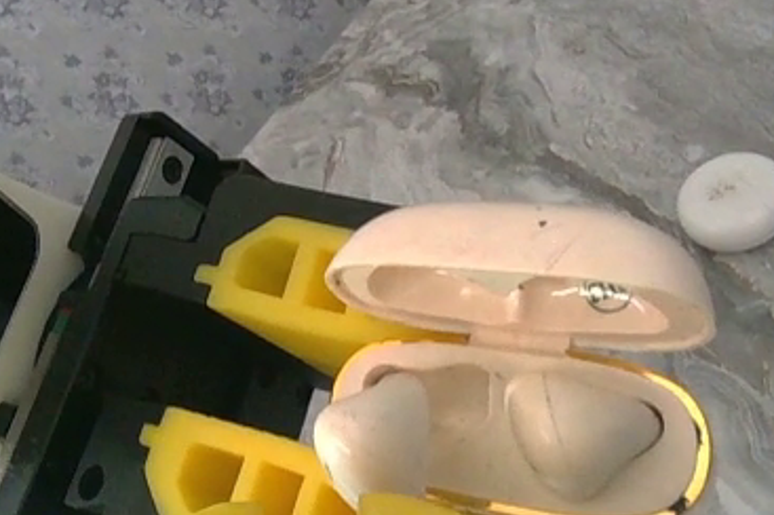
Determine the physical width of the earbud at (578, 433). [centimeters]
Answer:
1.5 centimeters.
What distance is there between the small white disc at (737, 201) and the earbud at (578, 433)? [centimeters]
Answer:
31.6 centimeters.
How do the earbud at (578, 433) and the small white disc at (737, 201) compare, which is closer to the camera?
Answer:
The earbud.
